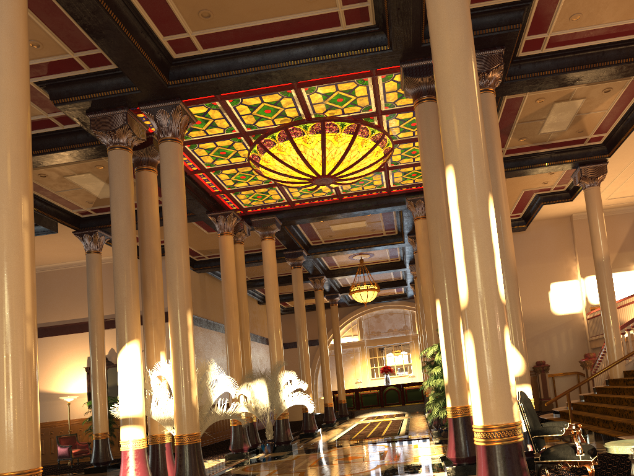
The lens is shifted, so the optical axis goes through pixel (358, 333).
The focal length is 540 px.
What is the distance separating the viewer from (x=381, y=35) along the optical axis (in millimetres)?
7443

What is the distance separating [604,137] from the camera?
11.8 meters

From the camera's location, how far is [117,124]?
8.14 metres

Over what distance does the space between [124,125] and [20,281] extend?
179 inches

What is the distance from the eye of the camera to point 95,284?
13.2 metres

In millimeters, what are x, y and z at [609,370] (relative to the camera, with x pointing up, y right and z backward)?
(-841, 5712, -12264)

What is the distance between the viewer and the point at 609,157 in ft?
40.0

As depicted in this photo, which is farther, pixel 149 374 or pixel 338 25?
pixel 149 374

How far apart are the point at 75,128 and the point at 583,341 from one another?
1538 cm

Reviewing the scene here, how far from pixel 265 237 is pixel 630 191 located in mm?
10892

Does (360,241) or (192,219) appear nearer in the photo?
(192,219)

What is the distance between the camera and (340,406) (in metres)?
24.7

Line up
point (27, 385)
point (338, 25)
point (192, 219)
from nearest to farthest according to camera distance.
point (27, 385) < point (338, 25) < point (192, 219)

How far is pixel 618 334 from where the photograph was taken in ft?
39.9

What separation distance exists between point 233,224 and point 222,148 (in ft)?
9.64

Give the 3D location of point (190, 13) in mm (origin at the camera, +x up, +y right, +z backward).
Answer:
(4031, -2184, -6774)

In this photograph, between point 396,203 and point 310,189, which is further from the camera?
point 396,203

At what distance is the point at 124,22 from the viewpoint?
21.5 feet

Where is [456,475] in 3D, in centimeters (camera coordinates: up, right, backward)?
(-188, 132, -718)

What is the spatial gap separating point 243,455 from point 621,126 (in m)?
10.8

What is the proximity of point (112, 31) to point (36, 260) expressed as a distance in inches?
489

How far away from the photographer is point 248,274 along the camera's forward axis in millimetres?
21023

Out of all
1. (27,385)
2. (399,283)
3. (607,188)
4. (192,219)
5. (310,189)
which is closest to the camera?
(27,385)
